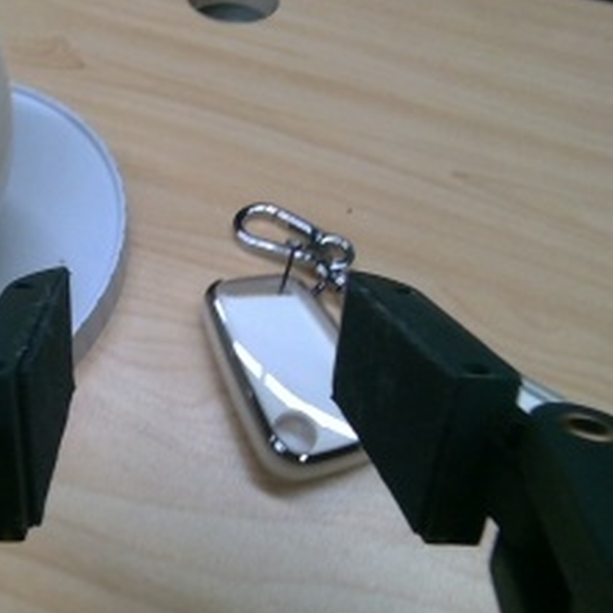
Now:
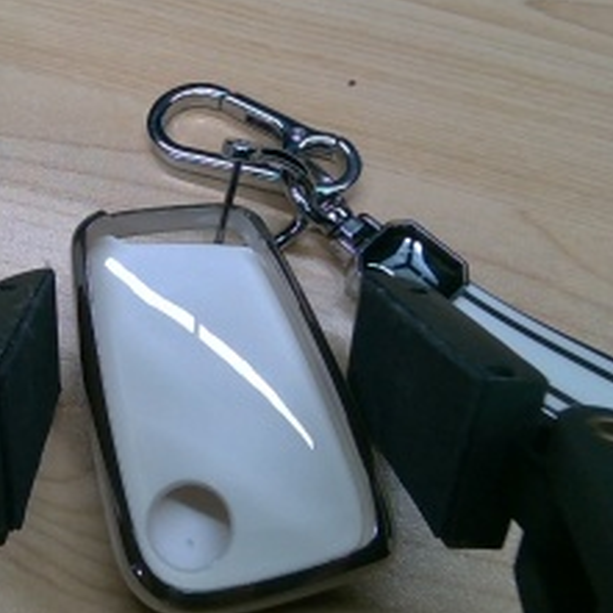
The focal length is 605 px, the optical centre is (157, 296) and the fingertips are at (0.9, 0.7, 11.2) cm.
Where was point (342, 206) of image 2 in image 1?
[343, 276]
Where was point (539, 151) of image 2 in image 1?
[454, 255]
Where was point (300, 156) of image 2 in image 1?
[322, 247]
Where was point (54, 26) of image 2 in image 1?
[175, 164]
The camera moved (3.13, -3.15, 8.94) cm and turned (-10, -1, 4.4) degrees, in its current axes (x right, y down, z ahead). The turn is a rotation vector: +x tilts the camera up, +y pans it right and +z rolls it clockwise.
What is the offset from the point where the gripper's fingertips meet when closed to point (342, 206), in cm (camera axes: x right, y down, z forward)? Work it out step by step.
Same point in image 1: (343, 276)
Lens distortion: small
With the camera's turn undone = (343, 276) rotated by (10, 1, -4.4) degrees = (353, 153)
Disparity in y = 153 − 206 = -53 px
Pixels from centre = 153 − 296 = -143 px
Depth = (focal length × move down − pixels from centre × move ahead) ÷ disparity = (605 × (-3.15) − (-143) × 8.94) ÷ (-53) = (-1905.75 − (-1278.42)) ÷ (-53) = -627.33 ÷ (-53) = 11.8 cm
Right of the camera = (x − centre x) × depth ÷ focal length = (342 − 157) × 11.8 ÷ 605 = 3.6 cm
Down from the camera = (y − centre y) × depth ÷ focal length = (206 − 296) × 11.8 ÷ 605 = -1.8 cm
Offset = (right, down, depth) − fingertips = (3.6, -1.8, 11.8) − (0.9, 0.7, 11.2) = (2.7, -2.5, 0.6) cm
Between the fingers? no
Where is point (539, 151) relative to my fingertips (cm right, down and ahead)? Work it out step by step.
Same point in image 1: (454, 255)
Lens distortion: small
With the camera's turn undone = (454, 255) rotated by (10, 1, -4.4) degrees = (468, 121)
Disparity in x = 468 − 539 = -71 px
Pixels from centre = 468 − 157 = 311 px
Depth = (focal length × move right − pixels from centre × move ahead) ÷ disparity = (605 × 3.13 − 311 × 8.94) ÷ (-71) = (1893.65 − 2780.34) ÷ (-71) = -886.69 ÷ (-71) = 12.5 cm
Right of the camera = (x − centre x) × depth ÷ focal length = (539 − 157) × 12.5 ÷ 605 = 7.9 cm
Down from the camera = (y − centre y) × depth ÷ focal length = (151 − 296) × 12.5 ÷ 605 = -3.0 cm
Offset = (right, down, depth) − fingertips = (7.9, -3.0, 12.5) − (0.9, 0.7, 11.2) = (7.0, -3.7, 1.3) cm
Between the fingers? no
